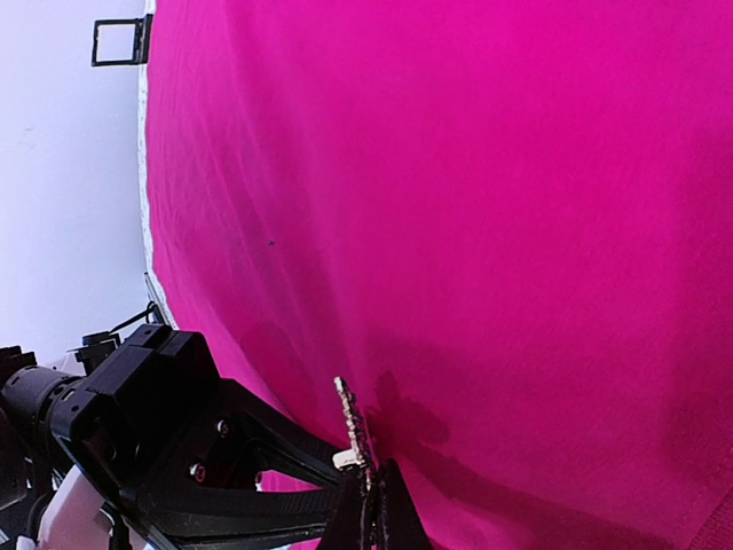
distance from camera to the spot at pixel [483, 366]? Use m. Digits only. 0.081
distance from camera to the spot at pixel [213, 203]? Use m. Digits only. 0.215
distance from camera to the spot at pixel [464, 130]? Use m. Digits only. 0.075
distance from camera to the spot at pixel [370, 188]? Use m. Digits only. 0.102
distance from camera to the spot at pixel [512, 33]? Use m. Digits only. 0.061
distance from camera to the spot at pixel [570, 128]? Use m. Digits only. 0.057
